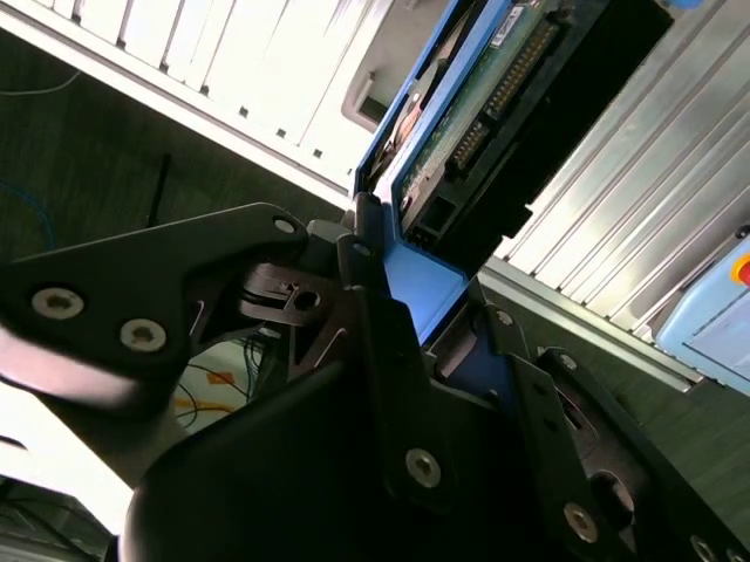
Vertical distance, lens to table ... 18.2 inches
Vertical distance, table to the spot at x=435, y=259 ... 13.6 inches
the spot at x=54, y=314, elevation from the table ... 16.1 inches
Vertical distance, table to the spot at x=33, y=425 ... 16.4 inches
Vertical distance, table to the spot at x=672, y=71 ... 0.0 inches
